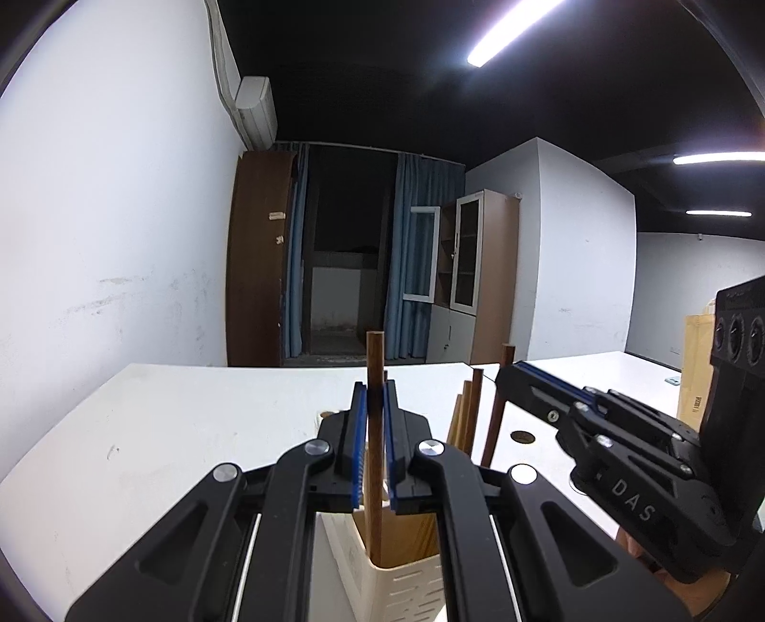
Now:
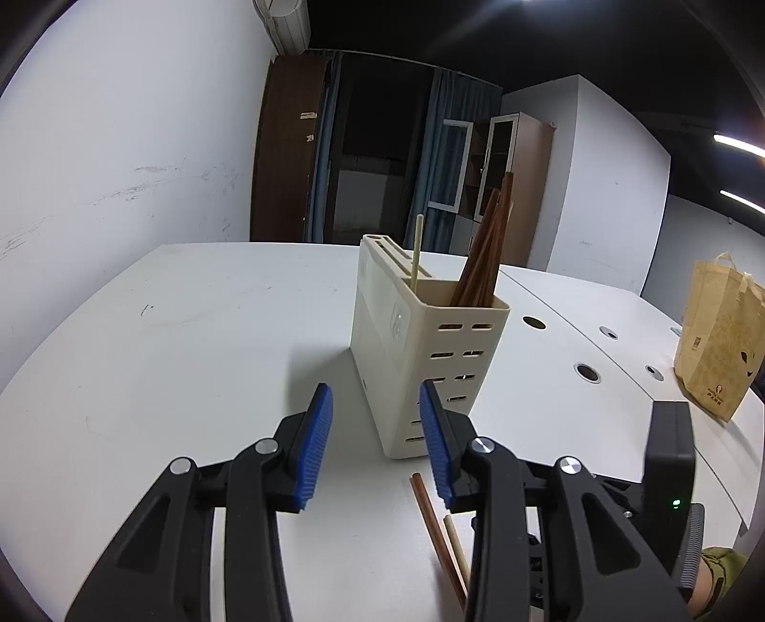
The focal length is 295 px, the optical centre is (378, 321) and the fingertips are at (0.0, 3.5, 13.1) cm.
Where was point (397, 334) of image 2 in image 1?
[353, 571]
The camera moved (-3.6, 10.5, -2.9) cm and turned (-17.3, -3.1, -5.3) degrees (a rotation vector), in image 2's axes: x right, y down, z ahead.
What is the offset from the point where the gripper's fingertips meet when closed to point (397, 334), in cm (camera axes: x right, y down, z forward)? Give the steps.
Match in image 1: (353, 571)
Lens distortion: too large to triangulate
Depth by eye ≈ 22.6 cm
Right of the camera = (x − centre x) × depth / focal length = (397 − 378) × 22.6 / 295 = 1.5 cm
Down from the camera = (y − centre y) × depth / focal length = (334 − 321) × 22.6 / 295 = 1.0 cm
From the fingertips = (right, down, depth) − fingertips = (1.5, 1.0, 22.6) − (0.0, 3.5, 13.1) = (1.5, -2.5, 9.5) cm
Between the fingers? no
